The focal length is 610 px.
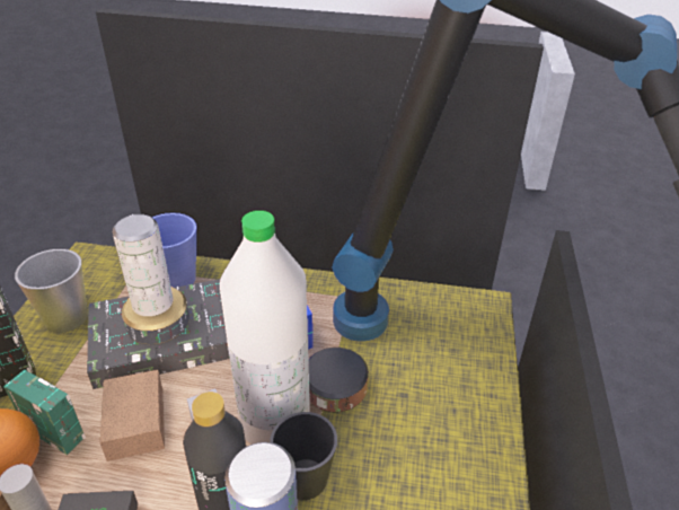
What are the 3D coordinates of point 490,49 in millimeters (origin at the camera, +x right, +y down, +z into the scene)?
(244, -333, 963)

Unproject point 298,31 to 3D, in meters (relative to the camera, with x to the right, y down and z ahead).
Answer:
(-0.068, -0.372, 0.999)

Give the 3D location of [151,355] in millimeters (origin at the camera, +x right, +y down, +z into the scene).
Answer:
(-246, 131, 819)

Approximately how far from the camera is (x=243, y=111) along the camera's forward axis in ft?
3.648

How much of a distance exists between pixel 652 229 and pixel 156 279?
2478mm

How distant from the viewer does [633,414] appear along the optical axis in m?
1.910

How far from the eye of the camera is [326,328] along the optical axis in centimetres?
90.4

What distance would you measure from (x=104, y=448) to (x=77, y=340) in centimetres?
21.7

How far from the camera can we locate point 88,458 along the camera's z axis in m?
0.743

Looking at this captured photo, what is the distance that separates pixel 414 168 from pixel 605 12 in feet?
0.837

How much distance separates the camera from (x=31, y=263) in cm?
87.6

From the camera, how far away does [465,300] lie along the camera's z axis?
95.3cm

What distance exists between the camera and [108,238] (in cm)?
256.8

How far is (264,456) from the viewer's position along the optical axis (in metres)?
0.607

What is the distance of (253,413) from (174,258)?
0.302m

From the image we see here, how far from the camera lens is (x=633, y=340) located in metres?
2.150

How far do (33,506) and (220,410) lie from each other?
0.235m
